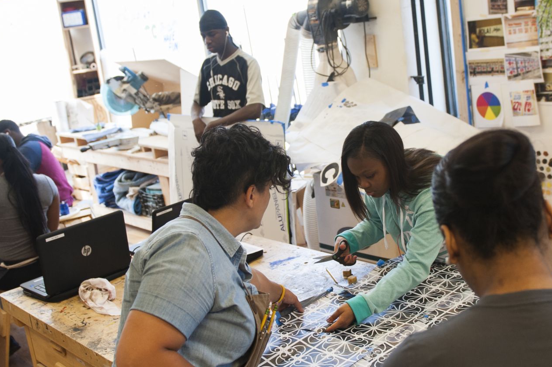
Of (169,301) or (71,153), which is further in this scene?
(71,153)

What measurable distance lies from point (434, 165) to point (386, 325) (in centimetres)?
58

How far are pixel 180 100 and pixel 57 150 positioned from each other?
5.25ft

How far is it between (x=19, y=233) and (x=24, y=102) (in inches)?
175

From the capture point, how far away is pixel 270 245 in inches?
110

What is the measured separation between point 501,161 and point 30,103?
760 centimetres

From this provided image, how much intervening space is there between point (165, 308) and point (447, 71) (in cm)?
330

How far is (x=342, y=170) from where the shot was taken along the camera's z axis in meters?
2.27

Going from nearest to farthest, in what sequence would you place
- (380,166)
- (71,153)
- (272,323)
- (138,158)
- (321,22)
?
(272,323), (380,166), (321,22), (138,158), (71,153)

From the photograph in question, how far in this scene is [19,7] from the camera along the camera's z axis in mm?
7626

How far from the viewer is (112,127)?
6.86 metres

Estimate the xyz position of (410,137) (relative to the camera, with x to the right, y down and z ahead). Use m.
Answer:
(0.72, -0.25, 3.65)

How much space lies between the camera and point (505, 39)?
11.5ft

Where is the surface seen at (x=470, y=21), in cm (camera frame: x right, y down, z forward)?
(105, -87, 364)

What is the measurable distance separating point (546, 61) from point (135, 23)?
480 centimetres

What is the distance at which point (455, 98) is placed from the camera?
170 inches

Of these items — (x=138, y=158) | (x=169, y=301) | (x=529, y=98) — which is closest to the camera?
(x=169, y=301)

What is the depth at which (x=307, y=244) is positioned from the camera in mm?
4138

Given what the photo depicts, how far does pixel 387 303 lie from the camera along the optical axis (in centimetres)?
199

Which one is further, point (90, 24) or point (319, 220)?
point (90, 24)

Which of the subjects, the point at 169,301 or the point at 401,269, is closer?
the point at 169,301

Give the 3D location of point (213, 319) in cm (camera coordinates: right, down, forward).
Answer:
(-13, 29, 151)

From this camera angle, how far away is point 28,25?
7.71 meters
